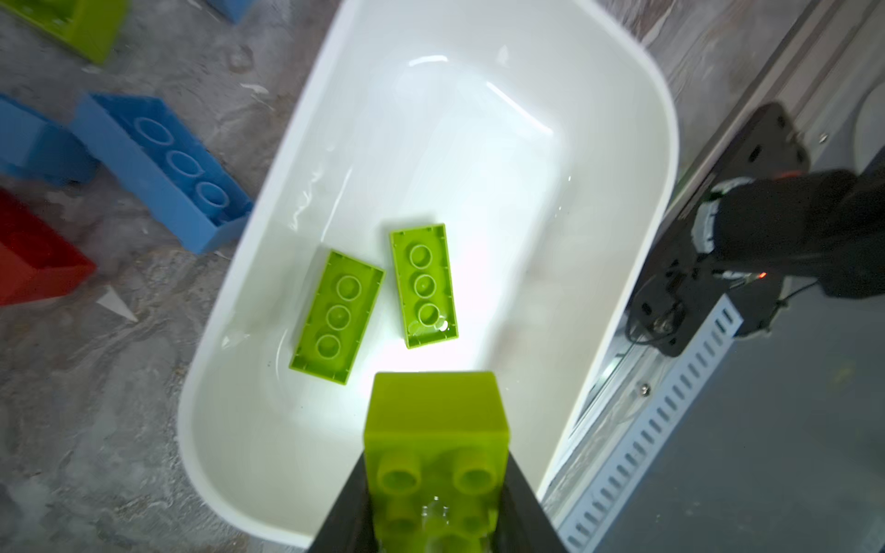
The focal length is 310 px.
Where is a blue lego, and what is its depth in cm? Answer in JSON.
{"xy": [130, 131], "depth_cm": 12.6}
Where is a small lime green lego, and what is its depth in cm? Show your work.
Location: (419, 244)
Endpoints: (417, 228), (432, 342)
Size in the image = sqrt((432 - 417)^2 + (342 - 228)^2) = 115 px
Actual size: about 6.3 cm
Distance from the camera = focal length * actual size / size in the image = 310 * 6.3 / 115 = 17.0 cm
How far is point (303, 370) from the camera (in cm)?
16.8
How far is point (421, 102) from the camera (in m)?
0.18
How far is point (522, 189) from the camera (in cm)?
20.0
